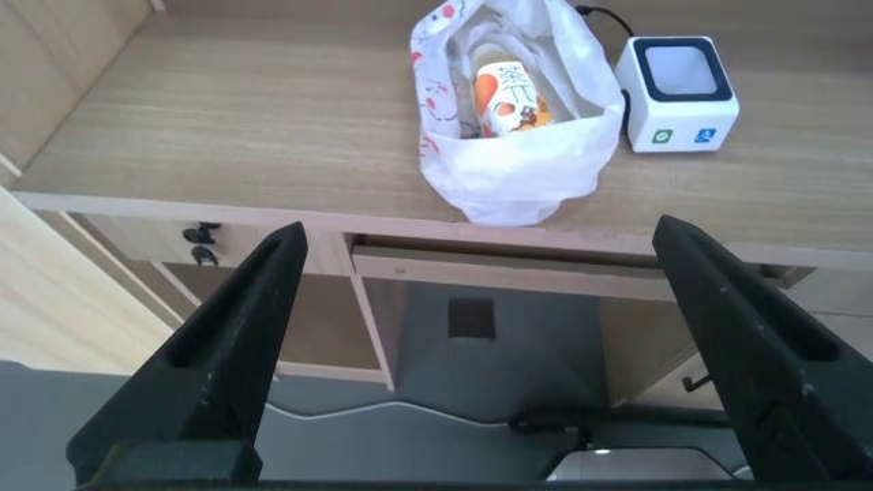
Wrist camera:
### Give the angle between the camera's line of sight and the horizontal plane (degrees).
55

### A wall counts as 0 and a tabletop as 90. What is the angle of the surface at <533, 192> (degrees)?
8

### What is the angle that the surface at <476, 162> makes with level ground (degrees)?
68

